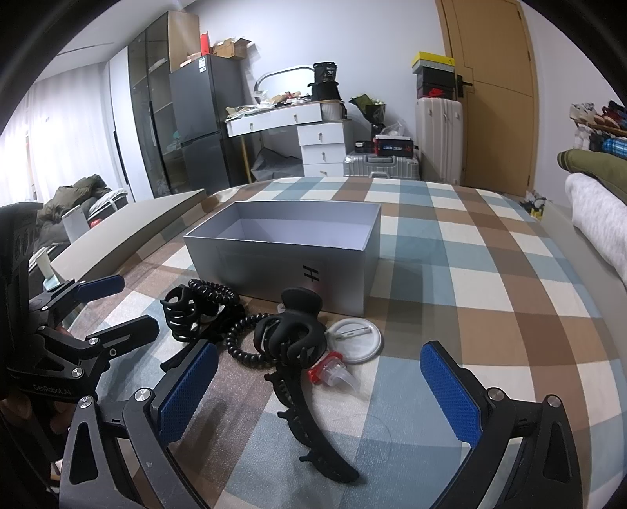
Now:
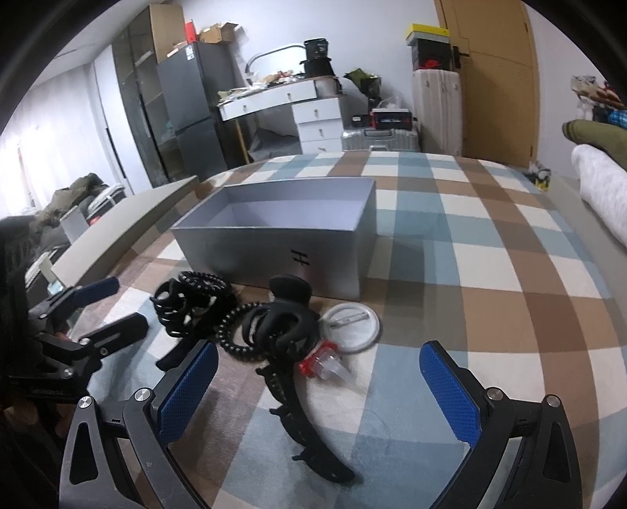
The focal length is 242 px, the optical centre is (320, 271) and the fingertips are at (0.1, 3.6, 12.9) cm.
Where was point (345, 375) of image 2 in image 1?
[352, 381]
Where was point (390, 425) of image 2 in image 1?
[392, 428]
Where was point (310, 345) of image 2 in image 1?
[318, 354]
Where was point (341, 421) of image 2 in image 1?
[346, 425]
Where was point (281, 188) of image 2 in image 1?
[290, 208]
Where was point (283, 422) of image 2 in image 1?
[290, 425]
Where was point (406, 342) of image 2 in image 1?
[406, 354]
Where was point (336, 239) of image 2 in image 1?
[345, 258]
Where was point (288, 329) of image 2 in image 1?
[297, 339]
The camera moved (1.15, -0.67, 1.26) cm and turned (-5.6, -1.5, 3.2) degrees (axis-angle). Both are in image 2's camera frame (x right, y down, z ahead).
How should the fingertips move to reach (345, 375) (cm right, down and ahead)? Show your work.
In image 1: (352, 381)
Lens distortion: small
Corrected for the turn = (352, 381) rotated by (5.6, 1.5, -3.2) degrees = (362, 352)
Parallax in y = 352 - 375 = -23 px
Pixels from centre = 352 - 271 = 81 px
Depth = (focal length · move down - pixels from centre · move ahead) / parallax = (242 · (-0.67) - 81 · 1.26) / (-23) = (-162.14 - 102.06) / (-23) = -264.2 / (-23) = 11.5 cm
Right of the camera ≈ 1.3 cm
Down from the camera ≈ 5.3 cm
From the fingertips = (right, down, depth) - fingertips = (1.3, 5.3, 11.5) - (0.1, 3.6, 12.9) = (1.2, 1.7, -1.4) cm
Between the fingers? maybe
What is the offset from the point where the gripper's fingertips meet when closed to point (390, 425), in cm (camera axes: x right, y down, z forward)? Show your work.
In image 1: (392, 428)
Lens distortion: too large to triangulate
Estimated depth ≈ 11.1 cm
Right of the camera ≈ 3.9 cm
Down from the camera ≈ 8.6 cm
From the fingertips = (right, down, depth) - fingertips = (3.9, 8.6, 11.1) - (0.1, 3.6, 12.9) = (3.8, 5.0, -1.8) cm
Between the fingers? no
